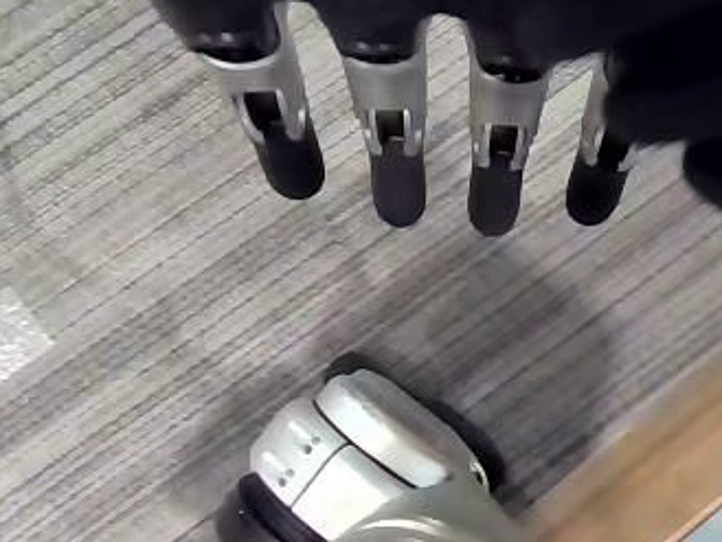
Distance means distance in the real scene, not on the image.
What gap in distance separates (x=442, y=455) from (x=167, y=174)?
1.050ft

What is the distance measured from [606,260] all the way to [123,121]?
0.41 m

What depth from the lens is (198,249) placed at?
2.015 feet

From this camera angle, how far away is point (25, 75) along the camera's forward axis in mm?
624

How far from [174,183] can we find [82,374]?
0.18m

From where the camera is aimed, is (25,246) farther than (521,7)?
Yes

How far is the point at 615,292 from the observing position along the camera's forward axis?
23.30 inches

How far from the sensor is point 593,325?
594 mm

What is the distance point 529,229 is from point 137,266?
33.1 centimetres

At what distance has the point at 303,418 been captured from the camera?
21.67 inches

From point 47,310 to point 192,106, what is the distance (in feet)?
0.67

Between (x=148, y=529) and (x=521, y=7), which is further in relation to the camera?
(x=148, y=529)

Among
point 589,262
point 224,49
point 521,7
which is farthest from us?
point 589,262

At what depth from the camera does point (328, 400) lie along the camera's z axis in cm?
55.0

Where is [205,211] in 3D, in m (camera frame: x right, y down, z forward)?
(-0.125, -0.045, 0.614)

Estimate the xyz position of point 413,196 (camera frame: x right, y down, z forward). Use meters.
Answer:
(0.015, -0.020, 0.195)

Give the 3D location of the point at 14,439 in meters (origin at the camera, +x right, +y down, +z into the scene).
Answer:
(-0.285, 0.145, 0.618)

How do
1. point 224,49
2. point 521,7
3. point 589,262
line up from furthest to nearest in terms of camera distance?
point 589,262
point 224,49
point 521,7

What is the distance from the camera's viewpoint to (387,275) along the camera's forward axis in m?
0.61

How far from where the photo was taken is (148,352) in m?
0.61

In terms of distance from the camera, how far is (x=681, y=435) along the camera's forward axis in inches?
20.98

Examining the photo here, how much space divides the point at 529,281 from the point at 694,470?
213 millimetres
